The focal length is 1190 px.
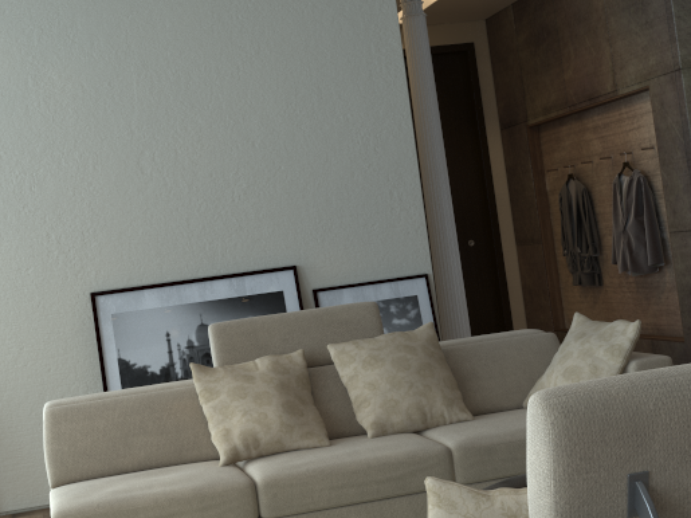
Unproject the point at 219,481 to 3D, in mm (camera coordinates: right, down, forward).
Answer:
(-484, 850, 4560)

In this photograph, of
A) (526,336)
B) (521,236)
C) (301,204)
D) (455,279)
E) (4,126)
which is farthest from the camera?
(521,236)

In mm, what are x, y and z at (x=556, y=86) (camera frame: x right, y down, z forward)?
(1610, -1324, 9212)

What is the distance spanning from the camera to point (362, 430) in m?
5.20

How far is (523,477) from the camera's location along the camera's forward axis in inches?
159

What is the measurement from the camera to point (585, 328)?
17.4 feet

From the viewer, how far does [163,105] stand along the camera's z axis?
6692 mm

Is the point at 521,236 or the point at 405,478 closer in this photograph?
the point at 405,478

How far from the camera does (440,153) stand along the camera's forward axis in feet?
24.8

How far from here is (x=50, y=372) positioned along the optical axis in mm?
6500

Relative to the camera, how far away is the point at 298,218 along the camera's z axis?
688 centimetres

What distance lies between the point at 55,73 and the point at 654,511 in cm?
531

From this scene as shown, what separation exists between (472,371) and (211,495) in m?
1.46

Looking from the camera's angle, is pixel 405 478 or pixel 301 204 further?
pixel 301 204

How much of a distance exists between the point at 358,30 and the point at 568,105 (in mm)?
2608

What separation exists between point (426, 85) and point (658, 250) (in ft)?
6.49

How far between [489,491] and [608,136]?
702cm

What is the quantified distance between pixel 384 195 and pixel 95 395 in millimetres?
2441

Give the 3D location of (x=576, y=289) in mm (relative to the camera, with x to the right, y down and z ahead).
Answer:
(1826, 237, 9598)

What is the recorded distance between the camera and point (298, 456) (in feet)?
15.8

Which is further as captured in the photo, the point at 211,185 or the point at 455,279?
the point at 455,279

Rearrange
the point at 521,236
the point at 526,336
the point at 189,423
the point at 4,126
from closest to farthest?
the point at 189,423
the point at 526,336
the point at 4,126
the point at 521,236

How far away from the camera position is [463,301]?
7.58 meters
